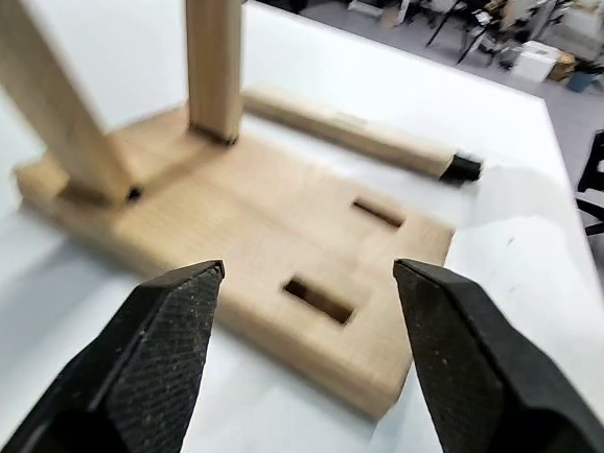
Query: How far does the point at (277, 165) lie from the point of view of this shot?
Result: about 23.7 cm
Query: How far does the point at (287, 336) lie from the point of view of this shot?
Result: about 14.1 cm
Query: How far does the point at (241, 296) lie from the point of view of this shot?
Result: about 14.9 cm
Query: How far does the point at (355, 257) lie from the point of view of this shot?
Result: about 18.1 cm
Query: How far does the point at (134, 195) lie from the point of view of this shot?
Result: about 18.6 cm
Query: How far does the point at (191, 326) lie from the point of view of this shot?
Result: about 7.6 cm
